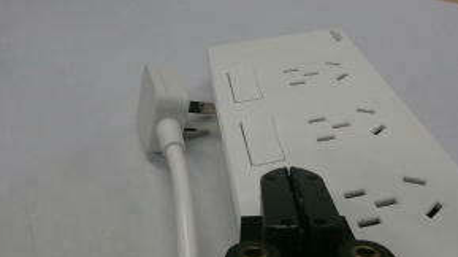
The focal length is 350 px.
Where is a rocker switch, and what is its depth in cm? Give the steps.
Pixel: (262, 141)
Endpoints: (246, 143), (277, 135)
Size in the image = √((277 - 246)² + (143 - 135)²) = 32 px
Actual size ≈ 1.4 cm
Distance from the camera = focal length · actual size / size in the image = 350 · 1.4 / 32 = 15.3 cm
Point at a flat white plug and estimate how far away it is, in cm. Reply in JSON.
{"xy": [159, 107], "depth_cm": 15.6}
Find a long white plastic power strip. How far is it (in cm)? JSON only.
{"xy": [336, 135], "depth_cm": 14.5}
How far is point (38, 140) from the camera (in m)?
0.194
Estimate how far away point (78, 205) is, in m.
0.159
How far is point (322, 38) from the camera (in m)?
0.205
